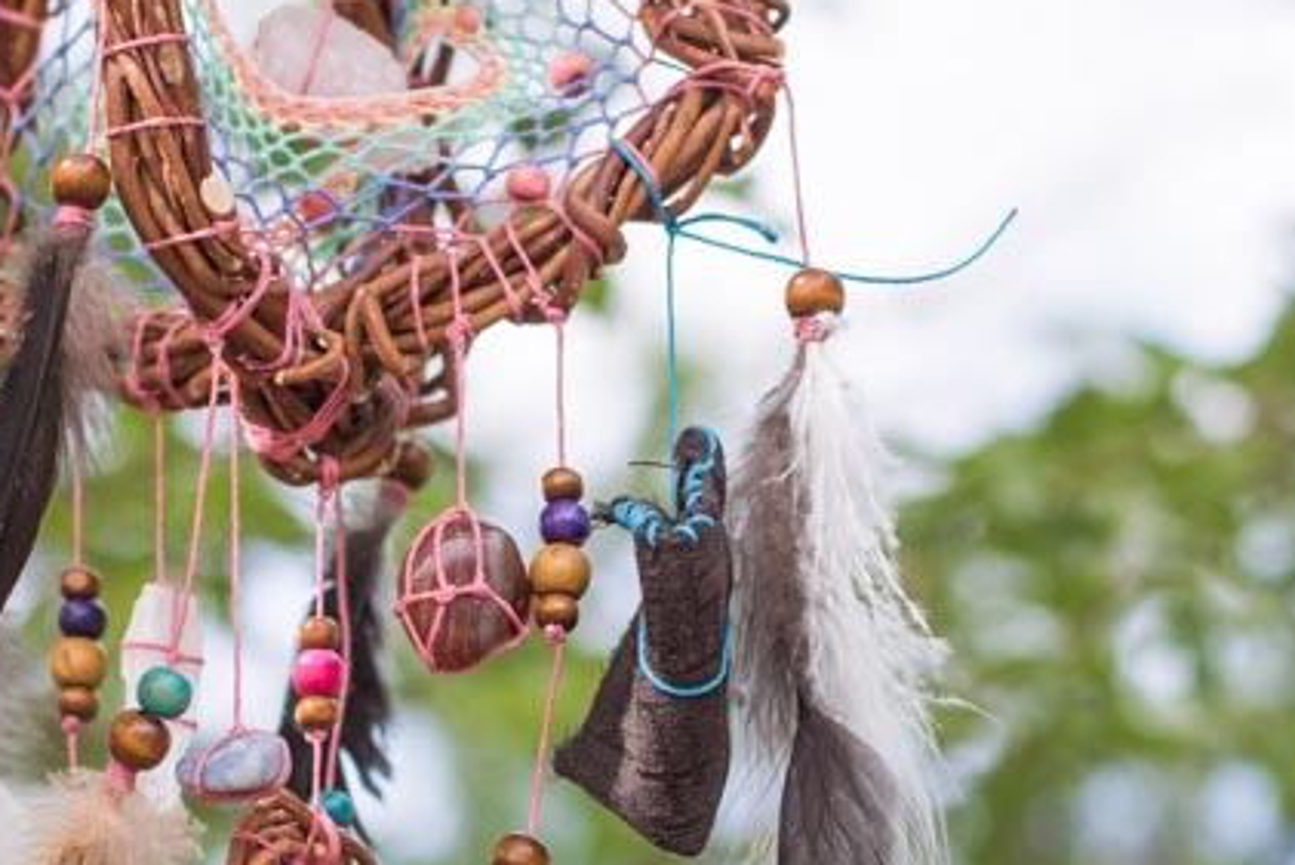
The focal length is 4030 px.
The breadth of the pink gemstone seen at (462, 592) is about 22 mm.
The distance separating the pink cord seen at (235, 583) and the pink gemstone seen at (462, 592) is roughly 37 mm.
